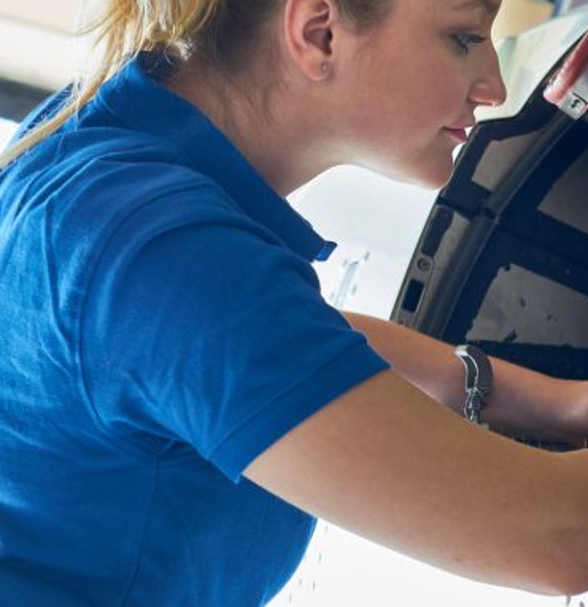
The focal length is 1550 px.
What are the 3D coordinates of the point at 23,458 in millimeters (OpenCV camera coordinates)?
(-170, 97, 981)

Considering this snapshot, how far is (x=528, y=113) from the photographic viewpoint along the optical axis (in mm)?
1528

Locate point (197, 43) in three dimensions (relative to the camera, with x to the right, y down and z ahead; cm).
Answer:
(-7, -18, 109)

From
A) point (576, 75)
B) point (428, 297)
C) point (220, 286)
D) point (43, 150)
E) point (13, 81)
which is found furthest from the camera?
point (13, 81)

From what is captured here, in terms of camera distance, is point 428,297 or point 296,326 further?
point 428,297

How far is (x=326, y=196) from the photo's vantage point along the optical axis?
1879 millimetres

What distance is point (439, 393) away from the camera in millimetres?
1398

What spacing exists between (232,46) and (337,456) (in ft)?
1.20

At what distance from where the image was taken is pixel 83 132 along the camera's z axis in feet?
3.33

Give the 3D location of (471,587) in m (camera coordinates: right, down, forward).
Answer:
(0.15, 0.24, 1.31)

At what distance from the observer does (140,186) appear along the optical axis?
0.90 meters

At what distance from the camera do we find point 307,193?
1.92m

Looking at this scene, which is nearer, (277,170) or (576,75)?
(277,170)

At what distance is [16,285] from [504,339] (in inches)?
28.4

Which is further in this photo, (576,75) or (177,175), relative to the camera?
(576,75)

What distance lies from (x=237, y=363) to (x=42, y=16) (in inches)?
208

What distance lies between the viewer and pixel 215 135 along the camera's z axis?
3.38 ft

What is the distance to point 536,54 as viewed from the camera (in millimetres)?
1535

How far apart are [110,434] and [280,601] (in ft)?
2.39

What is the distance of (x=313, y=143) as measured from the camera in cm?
110

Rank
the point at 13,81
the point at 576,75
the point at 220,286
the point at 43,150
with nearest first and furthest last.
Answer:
the point at 220,286
the point at 43,150
the point at 576,75
the point at 13,81

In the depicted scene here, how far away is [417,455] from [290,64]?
13.3 inches

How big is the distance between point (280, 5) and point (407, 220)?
611 millimetres
